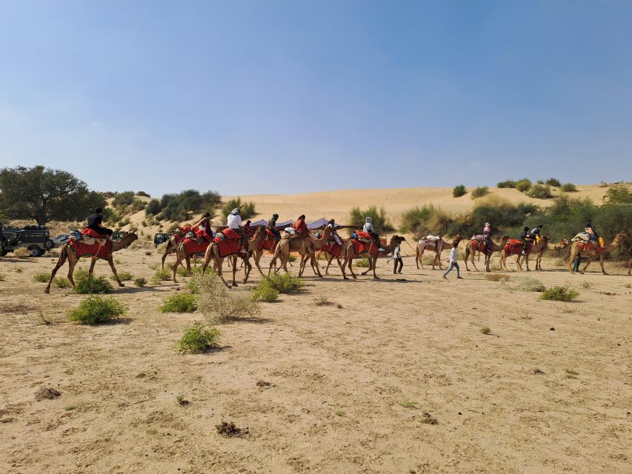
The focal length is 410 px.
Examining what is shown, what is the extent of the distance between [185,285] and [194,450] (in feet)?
35.5

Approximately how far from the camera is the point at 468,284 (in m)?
16.3

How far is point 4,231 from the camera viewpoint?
2819cm

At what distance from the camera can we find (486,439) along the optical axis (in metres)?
4.07

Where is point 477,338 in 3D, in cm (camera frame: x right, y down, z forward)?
(315, 197, 794)

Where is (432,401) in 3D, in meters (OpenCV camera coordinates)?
(1.41, 2.00, 4.95)

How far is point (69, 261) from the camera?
1257 cm

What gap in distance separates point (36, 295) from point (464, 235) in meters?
31.5

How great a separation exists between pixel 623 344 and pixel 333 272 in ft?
41.7

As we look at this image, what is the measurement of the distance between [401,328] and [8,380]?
6664 mm

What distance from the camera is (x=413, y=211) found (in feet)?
132

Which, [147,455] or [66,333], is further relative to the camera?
[66,333]

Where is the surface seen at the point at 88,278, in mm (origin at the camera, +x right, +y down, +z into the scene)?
(-7067, 1301, 12641)

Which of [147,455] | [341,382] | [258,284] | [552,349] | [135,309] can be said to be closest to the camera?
[147,455]

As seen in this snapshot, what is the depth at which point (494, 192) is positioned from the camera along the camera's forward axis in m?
52.0

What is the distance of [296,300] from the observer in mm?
11672

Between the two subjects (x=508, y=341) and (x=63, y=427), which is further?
(x=508, y=341)

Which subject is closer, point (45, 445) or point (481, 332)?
point (45, 445)

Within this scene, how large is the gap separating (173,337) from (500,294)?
10.7 m

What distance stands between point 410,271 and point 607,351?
559 inches

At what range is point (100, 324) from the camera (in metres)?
8.34

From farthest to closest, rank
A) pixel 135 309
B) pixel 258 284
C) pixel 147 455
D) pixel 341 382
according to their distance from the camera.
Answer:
pixel 258 284
pixel 135 309
pixel 341 382
pixel 147 455

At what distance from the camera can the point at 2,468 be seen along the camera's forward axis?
137 inches
